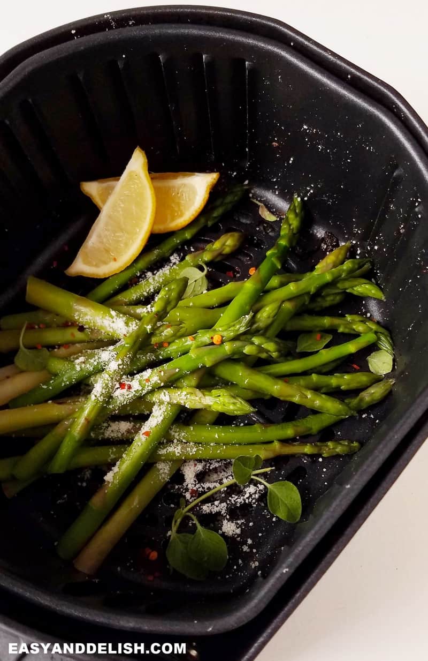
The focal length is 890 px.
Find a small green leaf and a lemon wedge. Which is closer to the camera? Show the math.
Small green leaf: pixel (208, 549), depth ≈ 42.0 cm
Lemon wedge: pixel (168, 197), depth ≈ 48.2 cm
Comparison: 42.0 < 48.2
Closer: small green leaf
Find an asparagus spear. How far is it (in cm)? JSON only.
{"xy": [129, 397], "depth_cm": 43.5}
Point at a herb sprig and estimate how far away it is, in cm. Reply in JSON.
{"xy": [210, 541], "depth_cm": 42.0}
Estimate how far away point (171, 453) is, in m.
0.44
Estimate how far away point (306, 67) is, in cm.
42.0
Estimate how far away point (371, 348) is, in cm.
46.7
